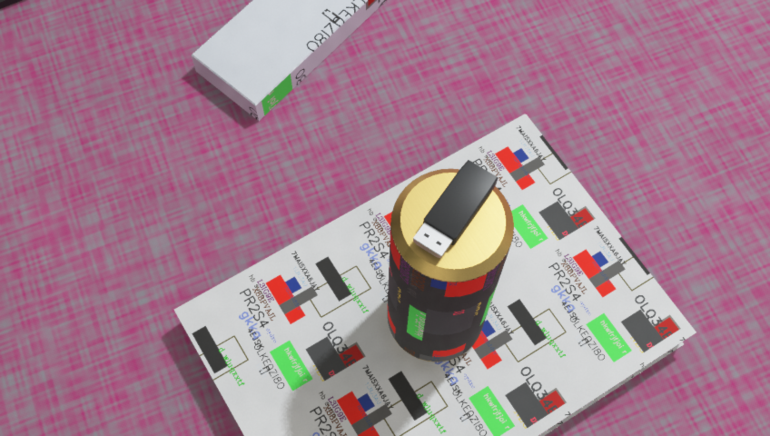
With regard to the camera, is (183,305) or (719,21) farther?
(719,21)

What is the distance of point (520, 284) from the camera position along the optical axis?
53.7 centimetres

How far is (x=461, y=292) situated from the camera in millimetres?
413

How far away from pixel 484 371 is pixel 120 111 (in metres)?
0.284

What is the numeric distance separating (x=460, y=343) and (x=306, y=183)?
0.513ft

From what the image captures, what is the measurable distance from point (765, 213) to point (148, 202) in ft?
1.237

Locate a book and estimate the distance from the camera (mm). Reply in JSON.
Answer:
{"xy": [528, 354], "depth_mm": 520}

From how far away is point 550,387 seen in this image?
513 millimetres

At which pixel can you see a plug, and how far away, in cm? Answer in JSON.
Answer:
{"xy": [455, 209], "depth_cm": 39.9}

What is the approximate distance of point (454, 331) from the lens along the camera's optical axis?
0.466 metres

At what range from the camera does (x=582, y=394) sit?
20.14 inches

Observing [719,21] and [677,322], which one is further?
[719,21]

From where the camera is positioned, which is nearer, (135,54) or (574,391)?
(574,391)

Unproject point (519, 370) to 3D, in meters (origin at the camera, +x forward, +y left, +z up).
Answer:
(0.517, -0.073, -0.083)

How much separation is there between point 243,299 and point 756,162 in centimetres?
32.9

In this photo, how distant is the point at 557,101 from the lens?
2.013 feet

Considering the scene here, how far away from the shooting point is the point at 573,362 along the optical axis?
51.9 centimetres

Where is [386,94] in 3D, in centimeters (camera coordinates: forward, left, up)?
(61.4, -0.1, 7.9)

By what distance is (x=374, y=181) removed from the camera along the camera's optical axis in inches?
23.19
